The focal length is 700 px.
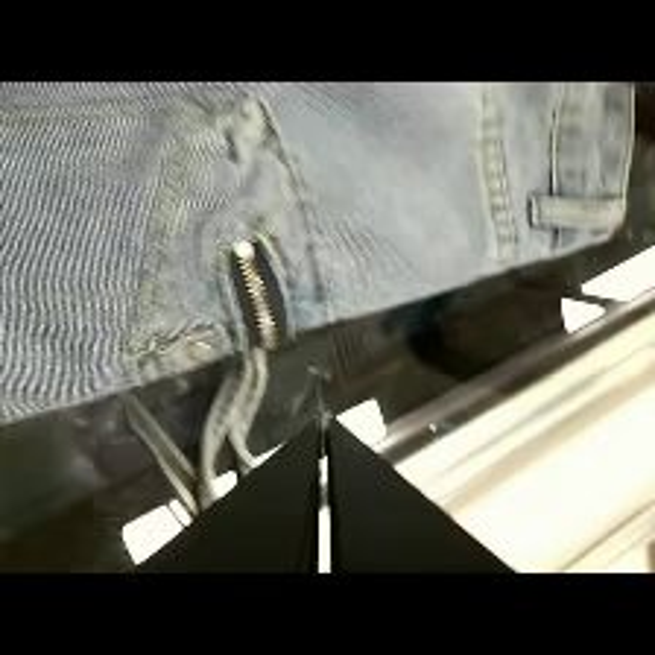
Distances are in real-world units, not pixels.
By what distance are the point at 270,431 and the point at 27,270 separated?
138 mm

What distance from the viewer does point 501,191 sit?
38.4cm

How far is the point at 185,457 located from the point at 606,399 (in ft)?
0.950

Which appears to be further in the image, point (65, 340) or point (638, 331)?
point (638, 331)

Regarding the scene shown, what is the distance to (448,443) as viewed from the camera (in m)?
0.406

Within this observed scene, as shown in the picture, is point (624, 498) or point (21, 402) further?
point (624, 498)

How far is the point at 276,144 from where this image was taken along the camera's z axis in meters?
0.316

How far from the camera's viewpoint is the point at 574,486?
46.9 cm

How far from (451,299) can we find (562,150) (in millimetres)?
109

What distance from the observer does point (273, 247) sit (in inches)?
12.81

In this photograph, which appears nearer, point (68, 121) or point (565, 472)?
point (68, 121)

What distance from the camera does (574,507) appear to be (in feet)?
1.553

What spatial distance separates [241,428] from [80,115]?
157 millimetres

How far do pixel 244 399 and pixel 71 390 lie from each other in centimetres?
8.2

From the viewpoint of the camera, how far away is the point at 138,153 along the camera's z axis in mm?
288

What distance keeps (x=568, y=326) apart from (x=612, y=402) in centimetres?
7.5

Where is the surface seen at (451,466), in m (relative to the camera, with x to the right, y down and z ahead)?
(0.086, 0.075, 0.411)

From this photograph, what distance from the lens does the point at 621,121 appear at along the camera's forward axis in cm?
41.2

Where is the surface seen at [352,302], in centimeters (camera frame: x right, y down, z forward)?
(2.4, -1.8, 35.3)

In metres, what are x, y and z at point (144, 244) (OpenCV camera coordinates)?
(-0.068, -0.040, 0.297)

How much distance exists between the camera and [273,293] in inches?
12.96
